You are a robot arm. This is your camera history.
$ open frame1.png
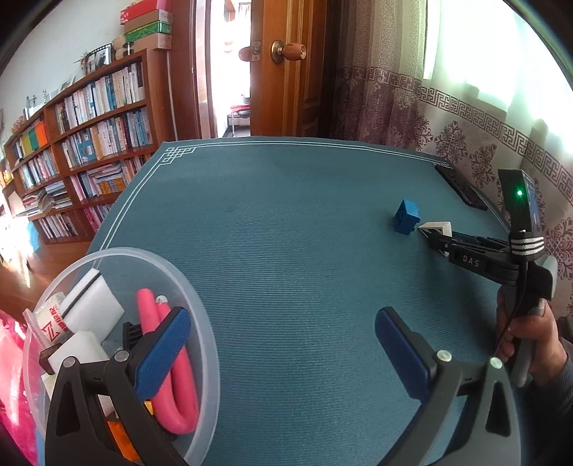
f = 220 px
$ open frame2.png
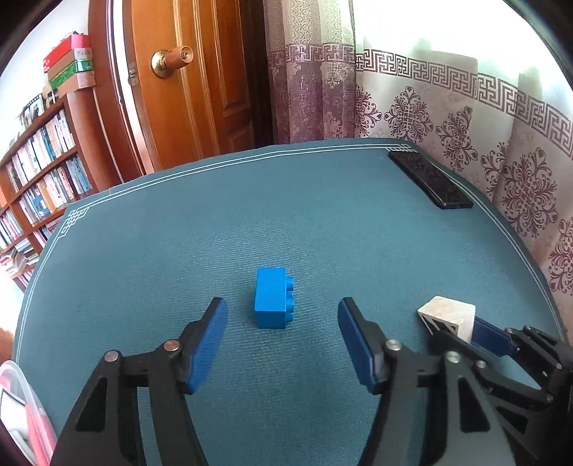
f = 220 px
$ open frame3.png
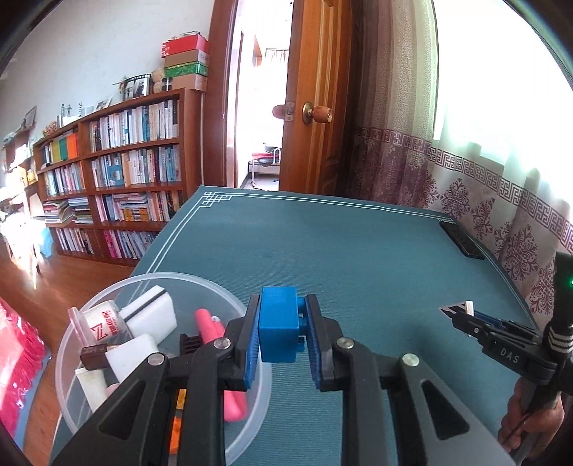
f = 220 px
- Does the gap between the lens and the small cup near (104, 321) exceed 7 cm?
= yes
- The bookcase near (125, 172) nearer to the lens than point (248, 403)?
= no
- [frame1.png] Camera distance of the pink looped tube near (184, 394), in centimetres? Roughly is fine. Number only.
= 11
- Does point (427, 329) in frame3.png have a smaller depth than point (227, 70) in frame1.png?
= yes
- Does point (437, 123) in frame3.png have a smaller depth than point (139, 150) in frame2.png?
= yes
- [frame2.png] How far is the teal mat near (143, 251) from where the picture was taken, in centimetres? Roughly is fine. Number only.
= 21
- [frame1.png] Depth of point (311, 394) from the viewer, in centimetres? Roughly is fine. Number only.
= 13
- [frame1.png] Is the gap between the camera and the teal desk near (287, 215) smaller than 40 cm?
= yes
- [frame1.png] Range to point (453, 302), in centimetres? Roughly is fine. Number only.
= 18
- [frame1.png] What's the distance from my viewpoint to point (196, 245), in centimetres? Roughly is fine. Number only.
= 22
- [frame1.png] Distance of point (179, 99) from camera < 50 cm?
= no
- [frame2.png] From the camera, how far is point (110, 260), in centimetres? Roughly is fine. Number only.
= 20
